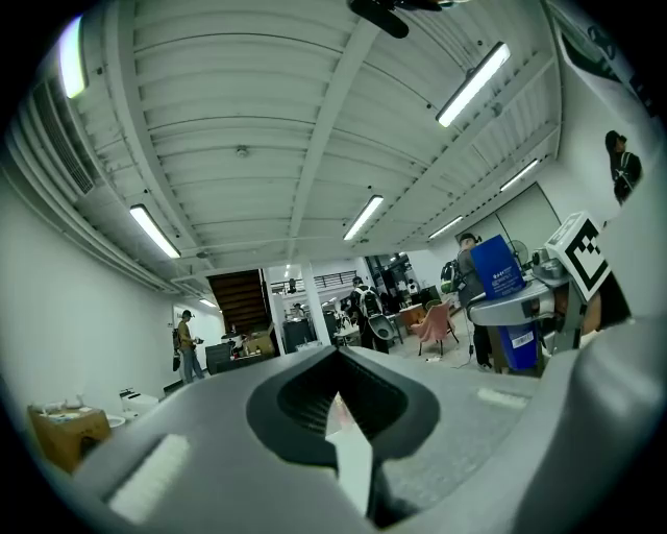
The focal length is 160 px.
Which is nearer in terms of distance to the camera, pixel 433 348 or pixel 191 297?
pixel 433 348

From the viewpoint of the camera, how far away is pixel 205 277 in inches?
115.09

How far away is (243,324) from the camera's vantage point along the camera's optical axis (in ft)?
12.87

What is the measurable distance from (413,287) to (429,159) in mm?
3826

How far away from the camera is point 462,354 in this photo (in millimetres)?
1773

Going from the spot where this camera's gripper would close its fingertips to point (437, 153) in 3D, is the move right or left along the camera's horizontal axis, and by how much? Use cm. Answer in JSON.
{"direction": "right", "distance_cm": 148.5}

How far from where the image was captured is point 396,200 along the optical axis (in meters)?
2.74

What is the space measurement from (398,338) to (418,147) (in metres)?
4.00

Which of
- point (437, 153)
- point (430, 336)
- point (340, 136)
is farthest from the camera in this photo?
point (430, 336)

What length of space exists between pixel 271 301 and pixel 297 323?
0.75 meters

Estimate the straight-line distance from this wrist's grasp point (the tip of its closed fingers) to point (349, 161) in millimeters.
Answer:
2106

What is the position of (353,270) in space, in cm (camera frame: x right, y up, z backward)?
(62.8, -10.0, -544.6)

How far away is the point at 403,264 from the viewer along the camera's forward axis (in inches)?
194.43

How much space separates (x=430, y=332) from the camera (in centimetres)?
221.8

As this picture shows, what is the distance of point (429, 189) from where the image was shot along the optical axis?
2576 millimetres

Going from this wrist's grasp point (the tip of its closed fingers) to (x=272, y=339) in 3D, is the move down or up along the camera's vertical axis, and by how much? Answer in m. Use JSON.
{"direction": "down", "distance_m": 1.460}

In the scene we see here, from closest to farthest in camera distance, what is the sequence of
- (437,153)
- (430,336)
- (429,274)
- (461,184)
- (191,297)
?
(437,153) → (430,336) → (461,184) → (191,297) → (429,274)

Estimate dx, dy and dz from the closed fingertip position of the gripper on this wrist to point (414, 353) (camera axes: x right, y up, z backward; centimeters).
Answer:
(147.4, -156.1, -247.6)

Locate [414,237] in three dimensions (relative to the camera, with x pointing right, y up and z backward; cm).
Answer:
(238.1, 92.8, -444.7)

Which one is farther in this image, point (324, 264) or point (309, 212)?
point (324, 264)

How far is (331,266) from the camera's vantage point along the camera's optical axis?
533.0 cm

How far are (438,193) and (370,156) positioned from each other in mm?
2010

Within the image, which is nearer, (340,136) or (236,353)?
(340,136)

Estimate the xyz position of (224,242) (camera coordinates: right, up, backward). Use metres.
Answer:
(-1.966, 0.449, -2.433)

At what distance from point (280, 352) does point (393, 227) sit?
12.544 ft

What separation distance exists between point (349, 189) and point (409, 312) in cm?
343.6

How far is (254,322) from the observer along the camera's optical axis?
4.06 metres
